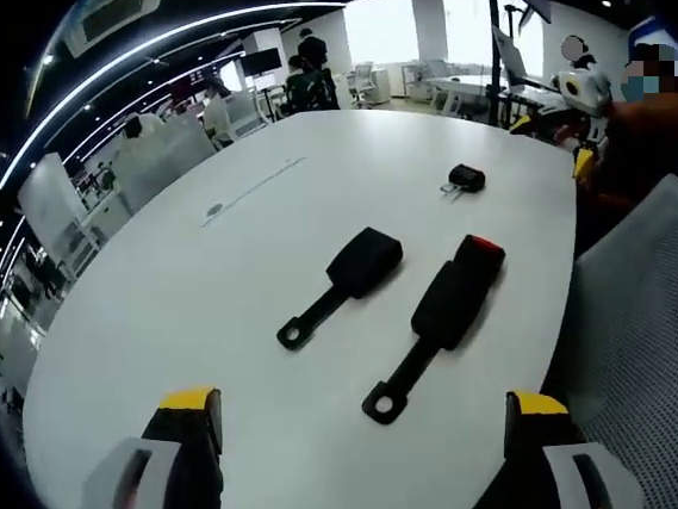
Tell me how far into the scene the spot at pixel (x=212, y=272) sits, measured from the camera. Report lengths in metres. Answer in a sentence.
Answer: Its depth is about 0.342 metres.
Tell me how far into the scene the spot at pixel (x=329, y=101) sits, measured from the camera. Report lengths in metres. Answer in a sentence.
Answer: Its depth is about 2.500 metres.
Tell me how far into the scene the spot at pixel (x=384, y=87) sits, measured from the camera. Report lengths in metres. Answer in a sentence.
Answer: Its depth is about 3.808 metres.
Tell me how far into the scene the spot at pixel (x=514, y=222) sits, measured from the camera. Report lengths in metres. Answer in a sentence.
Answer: Its depth is about 0.283 metres.
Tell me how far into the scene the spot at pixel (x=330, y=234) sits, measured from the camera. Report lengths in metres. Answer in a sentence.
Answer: Its depth is about 0.338 metres.
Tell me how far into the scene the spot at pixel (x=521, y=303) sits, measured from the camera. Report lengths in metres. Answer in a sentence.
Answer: Its depth is about 0.205 metres.
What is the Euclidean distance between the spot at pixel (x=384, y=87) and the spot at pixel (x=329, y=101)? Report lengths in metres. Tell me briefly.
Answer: Estimated: 2.051 metres.
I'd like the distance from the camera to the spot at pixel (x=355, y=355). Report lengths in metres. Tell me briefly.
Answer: Roughly 0.214 metres.
